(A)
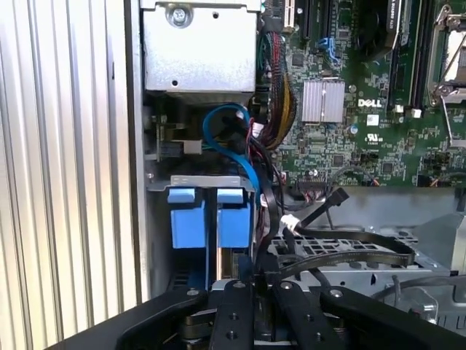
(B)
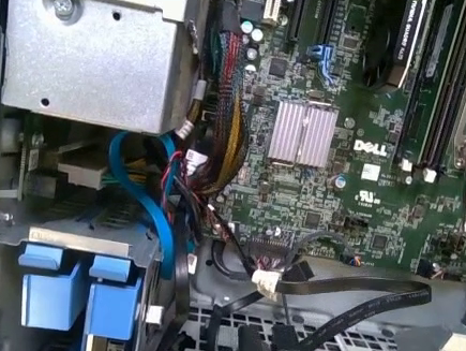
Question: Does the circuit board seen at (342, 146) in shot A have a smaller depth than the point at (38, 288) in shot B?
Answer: No

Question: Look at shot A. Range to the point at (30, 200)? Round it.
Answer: 33 centimetres

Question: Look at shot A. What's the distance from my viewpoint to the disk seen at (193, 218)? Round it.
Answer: 19 centimetres

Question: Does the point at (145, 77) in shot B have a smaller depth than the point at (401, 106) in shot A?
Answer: Yes

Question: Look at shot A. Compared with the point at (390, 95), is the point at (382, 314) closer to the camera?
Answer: Yes

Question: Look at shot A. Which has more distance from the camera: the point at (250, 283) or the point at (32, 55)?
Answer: The point at (32, 55)

